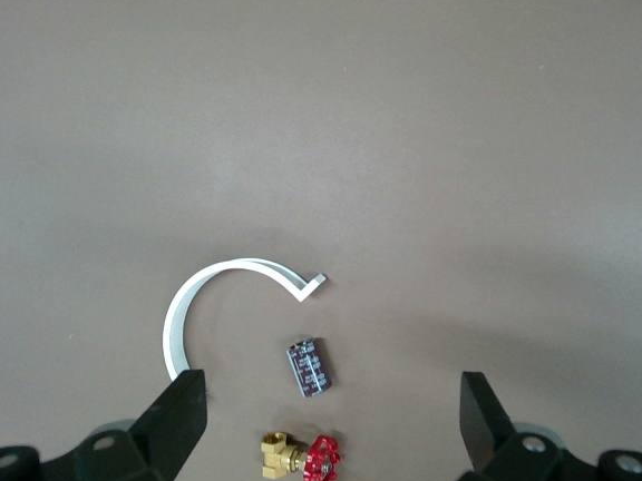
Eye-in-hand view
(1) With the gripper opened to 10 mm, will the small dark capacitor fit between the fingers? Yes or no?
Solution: No
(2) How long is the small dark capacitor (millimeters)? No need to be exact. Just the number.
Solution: 49
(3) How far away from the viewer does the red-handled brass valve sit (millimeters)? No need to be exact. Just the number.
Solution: 380
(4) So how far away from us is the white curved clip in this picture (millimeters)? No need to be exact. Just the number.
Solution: 429
